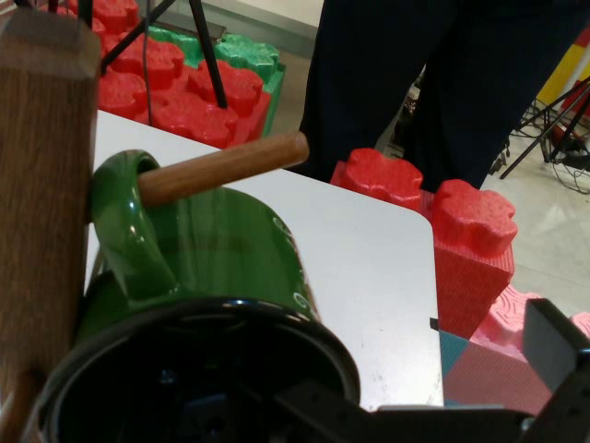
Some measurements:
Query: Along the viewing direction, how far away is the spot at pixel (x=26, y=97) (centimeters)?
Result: That's 11.8 cm.
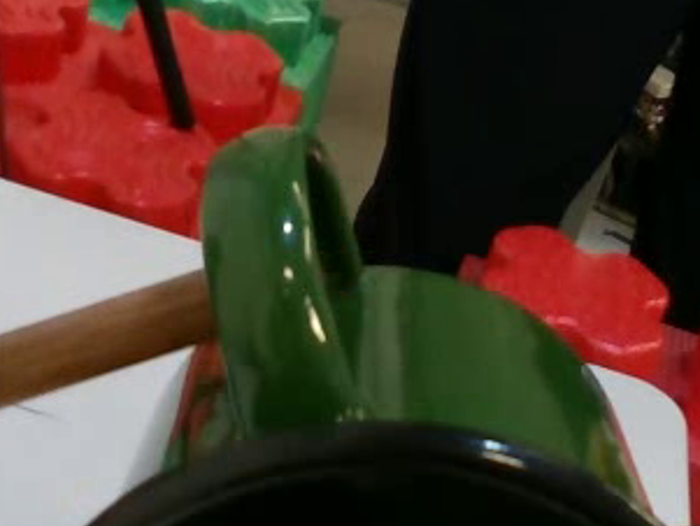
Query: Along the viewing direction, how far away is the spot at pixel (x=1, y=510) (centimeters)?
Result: That's 55.9 cm.
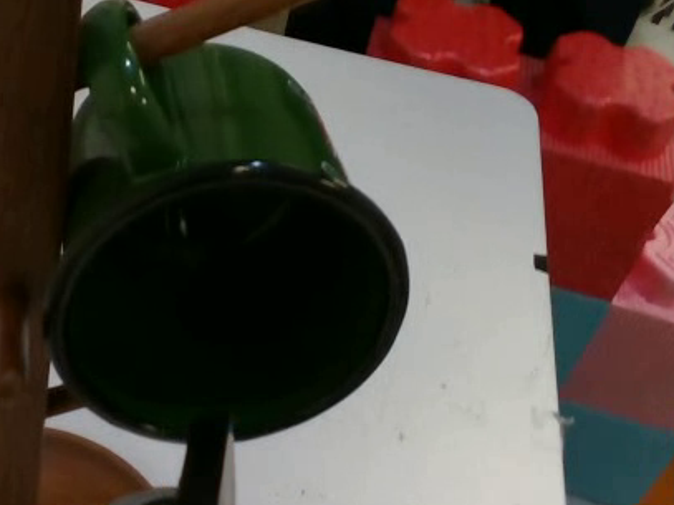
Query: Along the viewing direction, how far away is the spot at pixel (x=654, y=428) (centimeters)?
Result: That's 112.9 cm.
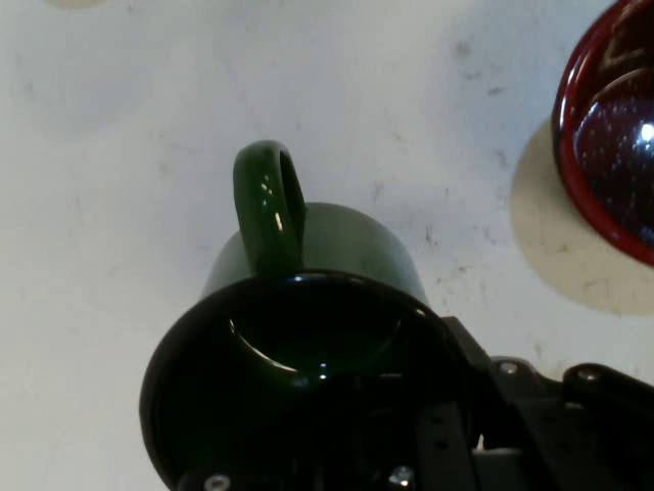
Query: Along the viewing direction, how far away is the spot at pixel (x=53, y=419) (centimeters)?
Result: That's 37.0 cm.
